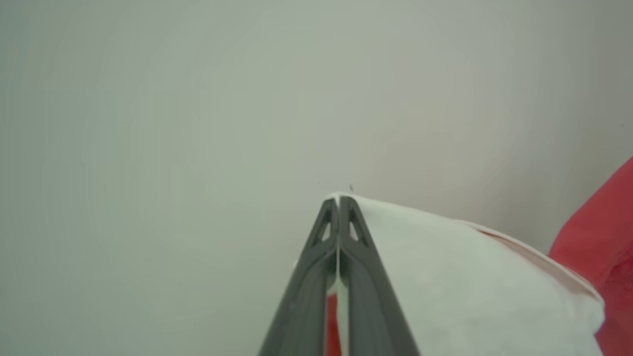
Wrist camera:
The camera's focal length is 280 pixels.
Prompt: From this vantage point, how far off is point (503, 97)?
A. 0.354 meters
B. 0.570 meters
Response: A.

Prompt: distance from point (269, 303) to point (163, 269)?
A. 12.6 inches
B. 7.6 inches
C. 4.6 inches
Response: C.

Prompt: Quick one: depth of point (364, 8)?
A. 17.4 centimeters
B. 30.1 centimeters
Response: B.

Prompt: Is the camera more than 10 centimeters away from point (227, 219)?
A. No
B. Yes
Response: B.

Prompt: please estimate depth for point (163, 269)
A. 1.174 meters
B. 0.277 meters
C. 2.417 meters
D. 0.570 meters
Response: B.

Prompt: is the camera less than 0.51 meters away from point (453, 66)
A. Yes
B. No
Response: A.

